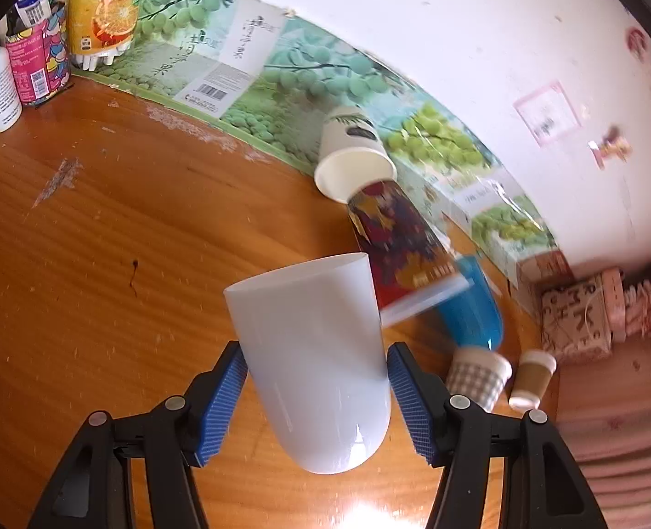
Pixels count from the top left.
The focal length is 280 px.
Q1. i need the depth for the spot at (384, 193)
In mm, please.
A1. 229 mm.

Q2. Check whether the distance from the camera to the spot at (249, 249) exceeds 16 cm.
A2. Yes.

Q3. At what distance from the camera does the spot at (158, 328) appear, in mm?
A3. 162 mm.

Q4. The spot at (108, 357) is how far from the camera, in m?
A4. 0.138 m.

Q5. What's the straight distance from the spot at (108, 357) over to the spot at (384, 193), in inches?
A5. 9.6 in.

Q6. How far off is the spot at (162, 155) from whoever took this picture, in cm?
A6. 19.8 cm.

